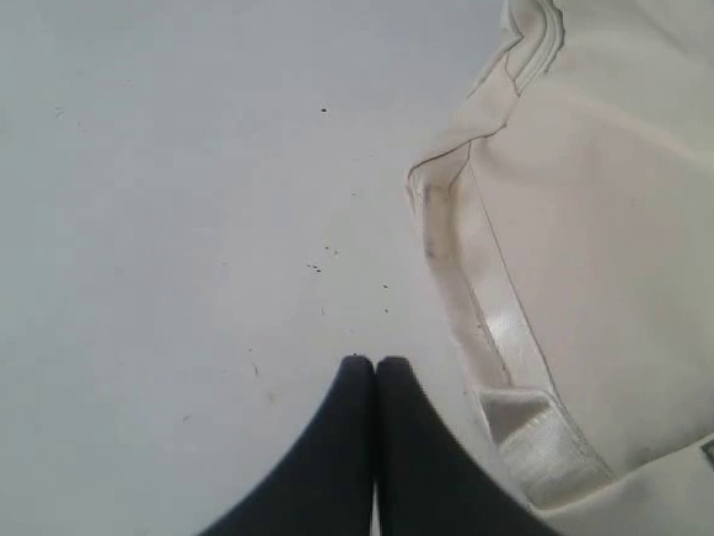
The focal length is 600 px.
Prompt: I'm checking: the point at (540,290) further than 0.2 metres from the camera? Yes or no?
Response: Yes.

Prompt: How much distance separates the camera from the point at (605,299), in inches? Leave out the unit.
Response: 8.9

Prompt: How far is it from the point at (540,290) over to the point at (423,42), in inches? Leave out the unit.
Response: 12.8

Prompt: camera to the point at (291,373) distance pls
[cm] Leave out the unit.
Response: 27.2

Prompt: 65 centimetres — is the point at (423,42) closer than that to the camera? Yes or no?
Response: Yes.

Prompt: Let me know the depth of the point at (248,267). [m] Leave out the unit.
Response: 0.320

